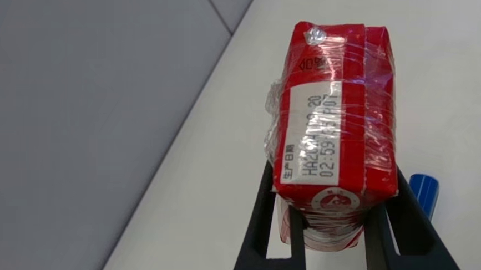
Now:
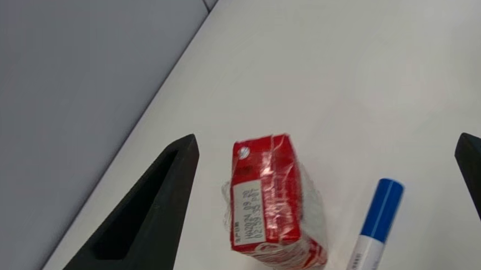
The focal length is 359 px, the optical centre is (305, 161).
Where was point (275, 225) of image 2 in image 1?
moved
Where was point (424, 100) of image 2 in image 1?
[454, 93]
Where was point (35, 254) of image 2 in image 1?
out of view
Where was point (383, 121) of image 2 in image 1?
[412, 120]
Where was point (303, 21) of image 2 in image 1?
hidden
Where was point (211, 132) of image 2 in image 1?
[241, 151]
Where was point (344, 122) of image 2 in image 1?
hidden
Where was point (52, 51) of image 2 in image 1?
[90, 89]
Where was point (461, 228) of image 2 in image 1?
out of view
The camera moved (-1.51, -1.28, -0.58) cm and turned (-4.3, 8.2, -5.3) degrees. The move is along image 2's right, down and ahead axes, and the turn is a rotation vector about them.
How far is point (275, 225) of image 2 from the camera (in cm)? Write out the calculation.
In image 1: it moved, so can't triangulate
Estimated depth ≈ 14.7 cm
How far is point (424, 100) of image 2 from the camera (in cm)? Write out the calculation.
In image 1: (454, 93)
Lens distortion: small
Corrected for the turn = (454, 93) rotated by (4.3, -8.2, 5.3) degrees = (405, 80)
Shift in y = 80 - 100 = -20 px
Pixels from centre = 80 - 161 = -81 px
Depth = (focal length × move down - pixels from centre × move ahead) / shift = (359 × (-1.28) - (-81) × (-0.58)) / (-20) = (-459.52 - 46.98) / (-20) = -506.5 / (-20) = 25.3 cm
